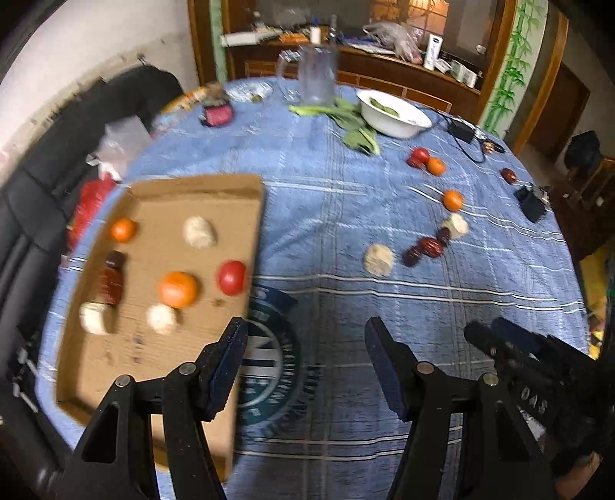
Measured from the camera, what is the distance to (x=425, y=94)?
0.692 m

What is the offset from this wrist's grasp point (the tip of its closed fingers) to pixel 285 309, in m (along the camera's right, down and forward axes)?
(-0.020, 0.012, 0.086)

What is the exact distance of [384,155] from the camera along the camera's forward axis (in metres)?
0.352

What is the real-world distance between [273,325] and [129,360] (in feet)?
0.510

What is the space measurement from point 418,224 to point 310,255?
0.150m

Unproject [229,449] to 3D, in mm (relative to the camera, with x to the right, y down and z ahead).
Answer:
(-55, 135, 120)

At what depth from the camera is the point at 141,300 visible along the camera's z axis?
0.664ft

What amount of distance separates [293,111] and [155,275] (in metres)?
0.403

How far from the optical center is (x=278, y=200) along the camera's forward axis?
0.287 meters

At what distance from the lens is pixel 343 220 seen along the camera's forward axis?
27.2 centimetres

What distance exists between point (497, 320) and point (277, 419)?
0.721 ft

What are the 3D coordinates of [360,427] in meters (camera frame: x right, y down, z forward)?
(0.045, 0.142, 0.159)

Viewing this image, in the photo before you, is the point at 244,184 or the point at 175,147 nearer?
the point at 244,184

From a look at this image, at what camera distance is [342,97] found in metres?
0.471

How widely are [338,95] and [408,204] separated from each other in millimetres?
383

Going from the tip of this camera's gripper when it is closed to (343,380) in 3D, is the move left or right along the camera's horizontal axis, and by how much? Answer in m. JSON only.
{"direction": "right", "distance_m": 0.032}

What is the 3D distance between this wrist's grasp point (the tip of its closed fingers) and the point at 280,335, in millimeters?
83

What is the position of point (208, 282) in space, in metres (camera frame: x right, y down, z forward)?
(-0.098, 0.023, 0.222)

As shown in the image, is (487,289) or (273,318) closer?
(273,318)

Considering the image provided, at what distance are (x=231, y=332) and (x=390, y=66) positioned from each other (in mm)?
1013

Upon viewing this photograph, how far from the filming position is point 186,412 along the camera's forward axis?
52 millimetres

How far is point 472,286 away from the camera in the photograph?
0.771 ft

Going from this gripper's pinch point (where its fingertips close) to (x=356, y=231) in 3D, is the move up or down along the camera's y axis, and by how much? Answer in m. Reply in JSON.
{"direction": "up", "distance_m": 0.067}

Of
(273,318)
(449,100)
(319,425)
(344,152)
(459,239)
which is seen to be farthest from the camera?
(449,100)

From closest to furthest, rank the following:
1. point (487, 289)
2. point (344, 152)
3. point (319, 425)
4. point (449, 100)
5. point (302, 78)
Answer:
point (319, 425) → point (487, 289) → point (344, 152) → point (302, 78) → point (449, 100)

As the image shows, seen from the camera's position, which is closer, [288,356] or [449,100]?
[288,356]

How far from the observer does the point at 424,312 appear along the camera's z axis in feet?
0.719
